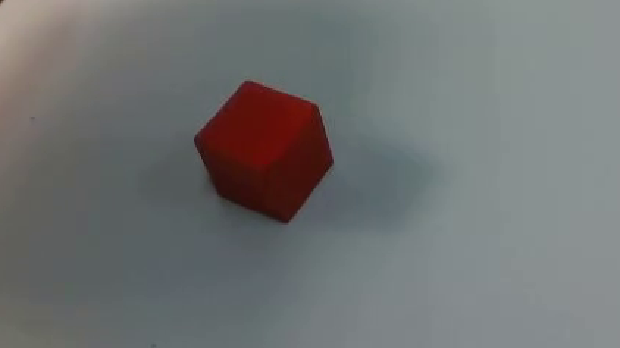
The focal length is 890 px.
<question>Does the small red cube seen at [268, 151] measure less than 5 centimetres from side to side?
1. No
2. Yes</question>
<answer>1</answer>
